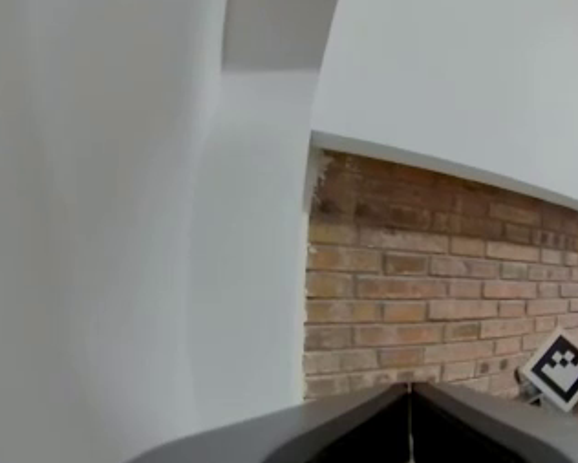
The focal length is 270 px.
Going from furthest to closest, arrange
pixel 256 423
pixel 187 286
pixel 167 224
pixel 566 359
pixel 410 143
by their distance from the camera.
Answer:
1. pixel 410 143
2. pixel 187 286
3. pixel 167 224
4. pixel 566 359
5. pixel 256 423

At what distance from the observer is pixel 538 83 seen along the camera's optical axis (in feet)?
1.561

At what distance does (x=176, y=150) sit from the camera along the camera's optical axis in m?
0.335

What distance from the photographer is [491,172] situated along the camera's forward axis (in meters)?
0.469

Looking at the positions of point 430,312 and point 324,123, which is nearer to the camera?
point 324,123

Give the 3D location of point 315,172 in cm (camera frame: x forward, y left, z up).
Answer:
(60.4, -5.3, 12.7)

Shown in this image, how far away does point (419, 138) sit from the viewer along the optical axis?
0.462 metres

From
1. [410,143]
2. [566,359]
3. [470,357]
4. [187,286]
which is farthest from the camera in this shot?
[470,357]

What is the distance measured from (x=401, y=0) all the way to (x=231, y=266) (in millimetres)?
619

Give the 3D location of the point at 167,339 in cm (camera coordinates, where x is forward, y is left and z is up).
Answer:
(33.9, 15.4, -12.5)

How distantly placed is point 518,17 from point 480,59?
27.6cm

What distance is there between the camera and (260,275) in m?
0.399

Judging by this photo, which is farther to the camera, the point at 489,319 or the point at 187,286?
the point at 489,319

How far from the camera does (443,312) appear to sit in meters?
0.588

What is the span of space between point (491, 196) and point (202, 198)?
0.686 m

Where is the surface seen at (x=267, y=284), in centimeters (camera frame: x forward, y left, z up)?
(39.8, 3.1, -7.3)

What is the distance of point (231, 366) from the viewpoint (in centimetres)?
39.2

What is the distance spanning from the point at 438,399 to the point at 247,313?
34.3cm

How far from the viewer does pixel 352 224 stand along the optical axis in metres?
0.600

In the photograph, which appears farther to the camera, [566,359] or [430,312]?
[430,312]

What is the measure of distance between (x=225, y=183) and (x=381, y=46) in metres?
0.386

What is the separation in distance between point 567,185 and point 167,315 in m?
0.882

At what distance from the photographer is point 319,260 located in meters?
0.595
